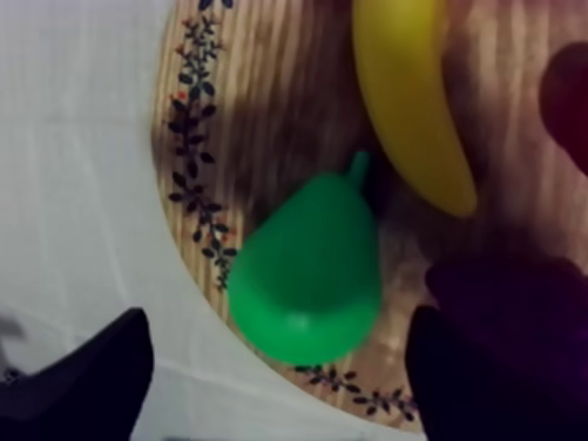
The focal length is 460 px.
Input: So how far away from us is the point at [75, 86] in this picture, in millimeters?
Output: 233 mm
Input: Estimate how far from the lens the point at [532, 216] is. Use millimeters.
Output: 186 mm
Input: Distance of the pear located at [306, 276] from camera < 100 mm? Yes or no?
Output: No
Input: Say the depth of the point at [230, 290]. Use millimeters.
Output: 186 mm
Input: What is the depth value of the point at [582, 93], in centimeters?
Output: 13.1 cm
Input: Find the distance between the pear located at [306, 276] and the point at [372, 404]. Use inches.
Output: 4.7 in
